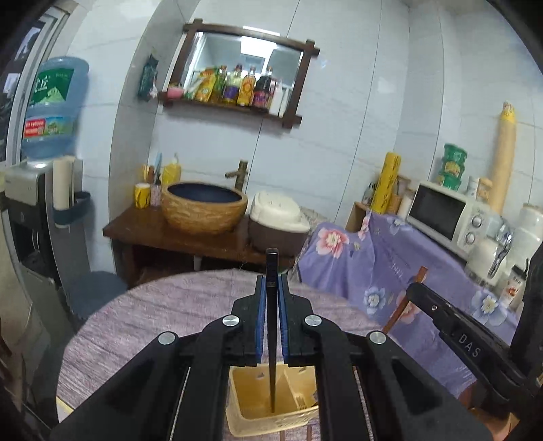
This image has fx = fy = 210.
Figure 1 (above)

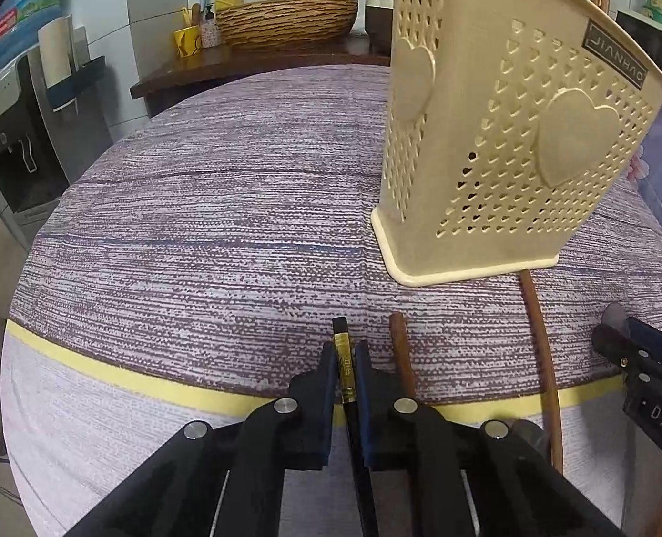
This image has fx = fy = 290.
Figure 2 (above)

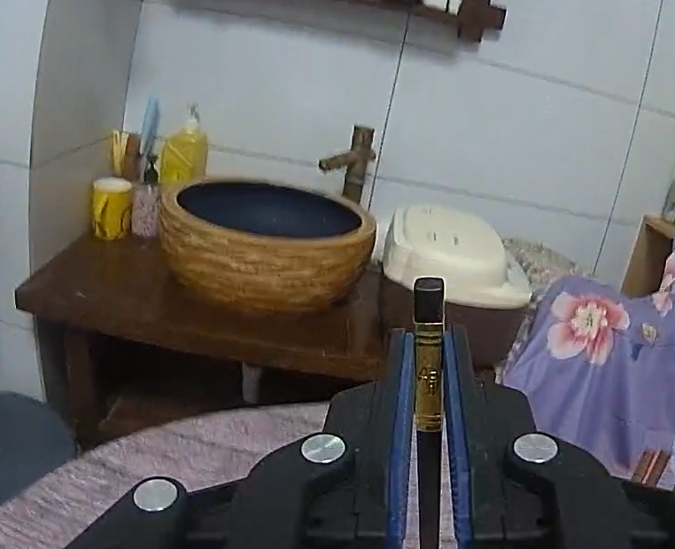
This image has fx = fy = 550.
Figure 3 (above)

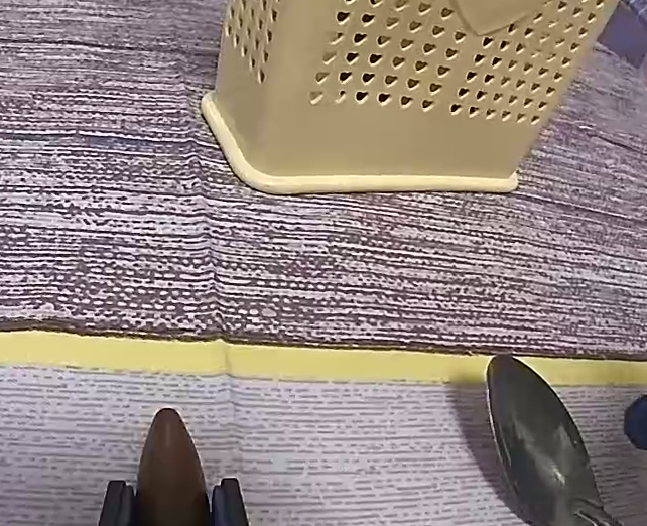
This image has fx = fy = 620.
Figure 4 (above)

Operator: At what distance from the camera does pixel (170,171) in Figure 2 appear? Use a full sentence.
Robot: Measured from the camera, pixel (170,171) in Figure 2 is 8.6 inches away.
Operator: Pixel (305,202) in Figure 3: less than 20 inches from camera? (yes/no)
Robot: No.
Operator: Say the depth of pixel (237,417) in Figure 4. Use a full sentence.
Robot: The distance between the lens and pixel (237,417) in Figure 4 is 5.7 inches.
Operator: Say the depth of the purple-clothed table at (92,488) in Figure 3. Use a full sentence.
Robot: The purple-clothed table at (92,488) in Figure 3 sits 18.5 inches from the camera.
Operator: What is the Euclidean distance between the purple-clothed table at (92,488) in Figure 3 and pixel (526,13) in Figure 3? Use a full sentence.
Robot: The purple-clothed table at (92,488) in Figure 3 and pixel (526,13) in Figure 3 sit about 45.9 inches from each other.
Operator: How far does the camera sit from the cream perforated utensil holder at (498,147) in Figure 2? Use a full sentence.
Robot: The distance from the camera to the cream perforated utensil holder at (498,147) in Figure 2 comes out to 3.3 inches.
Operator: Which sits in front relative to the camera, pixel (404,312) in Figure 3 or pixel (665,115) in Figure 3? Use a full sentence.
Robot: Of pixel (404,312) in Figure 3 and pixel (665,115) in Figure 3, nearest the camera position is pixel (404,312) in Figure 3.
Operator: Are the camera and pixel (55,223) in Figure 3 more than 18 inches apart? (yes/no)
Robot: Yes.
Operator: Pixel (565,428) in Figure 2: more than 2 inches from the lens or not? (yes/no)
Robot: Yes.
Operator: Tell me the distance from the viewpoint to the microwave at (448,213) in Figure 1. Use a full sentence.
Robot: The distance between the lens and the microwave at (448,213) in Figure 1 is 26.6 inches.
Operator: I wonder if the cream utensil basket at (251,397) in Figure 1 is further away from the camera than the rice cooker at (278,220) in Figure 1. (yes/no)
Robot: No.
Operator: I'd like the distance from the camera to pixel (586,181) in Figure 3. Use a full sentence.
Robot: The photo places pixel (586,181) in Figure 3 at a depth of 46.7 inches.
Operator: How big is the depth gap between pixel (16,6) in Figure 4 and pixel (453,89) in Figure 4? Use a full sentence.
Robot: The distance from the camera to pixel (16,6) in Figure 4 exceeds that to pixel (453,89) in Figure 4 by 2.2 inches.
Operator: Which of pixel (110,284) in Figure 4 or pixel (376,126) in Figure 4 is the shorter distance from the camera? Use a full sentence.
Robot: Between pixel (110,284) in Figure 4 and pixel (376,126) in Figure 4, the one closer to the camera is pixel (110,284) in Figure 4.
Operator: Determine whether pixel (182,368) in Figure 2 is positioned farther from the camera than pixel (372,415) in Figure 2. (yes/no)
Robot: Yes.
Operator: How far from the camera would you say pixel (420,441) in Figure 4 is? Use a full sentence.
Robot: From where the picture was taken, pixel (420,441) in Figure 4 is about 6.2 inches away.
